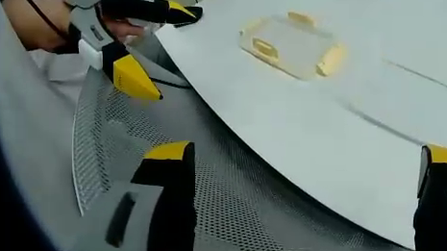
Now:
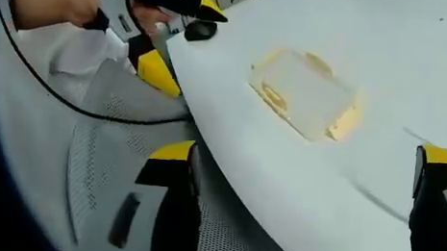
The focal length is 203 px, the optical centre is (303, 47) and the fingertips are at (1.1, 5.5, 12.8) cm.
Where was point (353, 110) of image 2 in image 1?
[337, 48]
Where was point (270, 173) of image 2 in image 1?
[271, 114]
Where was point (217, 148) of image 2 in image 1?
[218, 104]
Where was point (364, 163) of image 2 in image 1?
[356, 90]
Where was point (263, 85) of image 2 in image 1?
[254, 40]
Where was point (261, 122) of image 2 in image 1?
[255, 74]
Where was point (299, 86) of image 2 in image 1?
[286, 40]
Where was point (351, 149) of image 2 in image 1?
[341, 81]
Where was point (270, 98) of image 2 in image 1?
[261, 51]
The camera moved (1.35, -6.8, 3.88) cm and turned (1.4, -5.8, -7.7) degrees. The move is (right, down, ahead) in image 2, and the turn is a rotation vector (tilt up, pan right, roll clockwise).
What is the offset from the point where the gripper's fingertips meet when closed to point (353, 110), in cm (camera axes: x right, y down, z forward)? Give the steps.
In image 1: (337, 48)
Lens distortion: small
With the camera's turn undone = (337, 48) rotated by (-1.4, 5.8, 7.7) degrees = (358, 59)
Parallax in y = 59 - 110 = -51 px
Pixels from centre = 59 - 47 = 12 px
Depth = (focal length * move down - pixels from centre * move ahead) / parallax = (203 * (-6.8) - 12 * 3.88) / (-51) = (-1380.4 - 46.56) / (-51) = -1426.96 / (-51) = 28.0 cm
Right of the camera: about 7.2 cm
Down from the camera: about 9.1 cm
From the fingertips = (right, down, depth) - fingertips = (7.2, 9.1, 28.0) - (1.1, 5.5, 12.8) = (6.1, 3.6, 15.2) cm
Between the fingers? no
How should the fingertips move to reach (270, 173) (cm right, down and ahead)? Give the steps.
In image 1: (271, 114)
Lens distortion: too large to triangulate
Depth: about 21.6 cm
Right of the camera: about -4.1 cm
Down from the camera: about 15.7 cm
From the fingertips = (right, down, depth) - fingertips = (-4.1, 15.7, 21.6) - (1.1, 5.5, 12.8) = (-5.2, 10.2, 8.8) cm
Between the fingers? no
